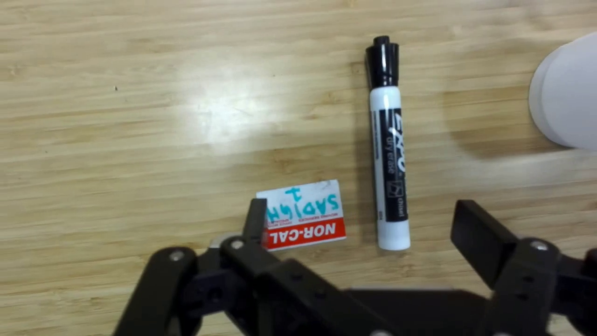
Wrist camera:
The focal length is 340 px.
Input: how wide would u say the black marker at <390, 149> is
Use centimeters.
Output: 1.7 centimeters
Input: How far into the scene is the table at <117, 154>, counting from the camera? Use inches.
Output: 7.7 inches
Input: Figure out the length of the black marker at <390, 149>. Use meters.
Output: 0.120 meters
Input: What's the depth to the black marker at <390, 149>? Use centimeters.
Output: 19.0 centimeters
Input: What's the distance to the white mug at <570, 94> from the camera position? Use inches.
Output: 7.0 inches
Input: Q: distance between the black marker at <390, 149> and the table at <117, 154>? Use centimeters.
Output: 15.5 centimeters
